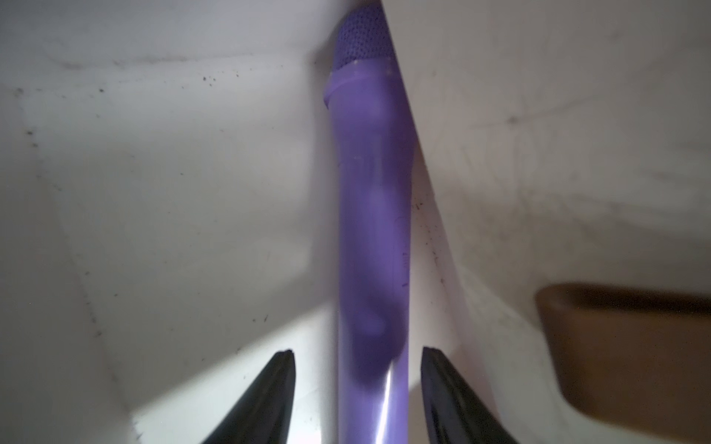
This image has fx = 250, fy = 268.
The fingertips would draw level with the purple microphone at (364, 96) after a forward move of 0.044 metres.
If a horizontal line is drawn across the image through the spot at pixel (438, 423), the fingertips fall above it.
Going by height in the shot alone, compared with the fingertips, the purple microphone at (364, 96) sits higher.
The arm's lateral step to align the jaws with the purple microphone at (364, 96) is 0.004 metres right.
